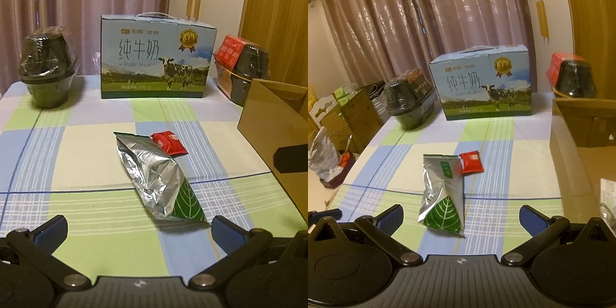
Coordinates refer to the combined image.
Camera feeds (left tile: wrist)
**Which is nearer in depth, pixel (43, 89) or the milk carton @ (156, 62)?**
Should be pixel (43, 89).

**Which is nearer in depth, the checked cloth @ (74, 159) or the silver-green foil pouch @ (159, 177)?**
Should be the silver-green foil pouch.

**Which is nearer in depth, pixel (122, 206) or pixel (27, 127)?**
Should be pixel (122, 206).

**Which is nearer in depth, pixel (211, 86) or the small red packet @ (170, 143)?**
Should be the small red packet @ (170, 143).

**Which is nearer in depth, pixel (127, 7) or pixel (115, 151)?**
Should be pixel (115, 151).

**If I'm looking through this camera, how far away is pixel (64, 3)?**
Approximately 102.9 cm.

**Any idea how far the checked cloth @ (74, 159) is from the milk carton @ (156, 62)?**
Close to 29.9 cm.

